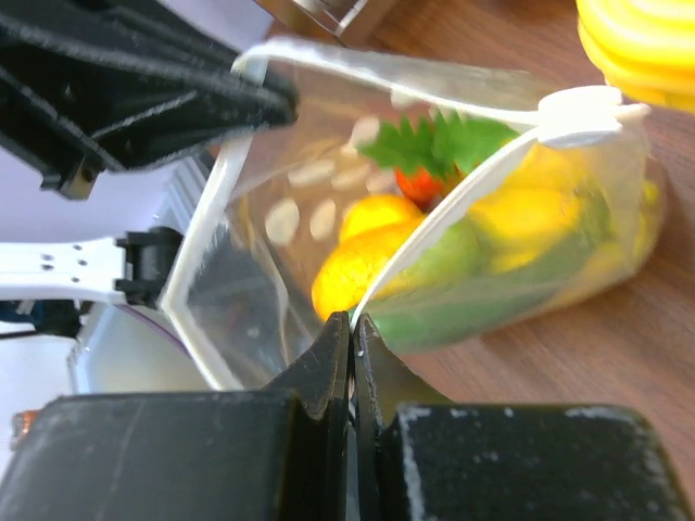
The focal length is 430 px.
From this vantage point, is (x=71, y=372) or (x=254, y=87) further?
(x=71, y=372)

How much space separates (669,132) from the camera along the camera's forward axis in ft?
0.92

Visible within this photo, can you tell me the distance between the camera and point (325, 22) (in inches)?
16.39

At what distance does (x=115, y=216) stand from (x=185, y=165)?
0.481ft

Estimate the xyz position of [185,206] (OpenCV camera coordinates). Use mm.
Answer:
(-279, -99, 694)

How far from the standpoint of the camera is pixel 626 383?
27.8 cm

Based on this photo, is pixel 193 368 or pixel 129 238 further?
pixel 193 368

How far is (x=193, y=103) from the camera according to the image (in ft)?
0.52

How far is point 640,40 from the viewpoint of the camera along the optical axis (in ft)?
0.28

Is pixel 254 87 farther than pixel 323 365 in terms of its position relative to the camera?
Yes

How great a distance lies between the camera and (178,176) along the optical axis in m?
0.72

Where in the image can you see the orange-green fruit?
(434, 266)

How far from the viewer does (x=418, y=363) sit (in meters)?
0.38

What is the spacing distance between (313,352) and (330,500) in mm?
41

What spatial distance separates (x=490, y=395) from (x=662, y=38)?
29.6 cm

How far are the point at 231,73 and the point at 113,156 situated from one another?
0.212 feet

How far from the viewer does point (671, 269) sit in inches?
10.65

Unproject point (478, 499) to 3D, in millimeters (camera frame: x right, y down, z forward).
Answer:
(8, 16, 29)
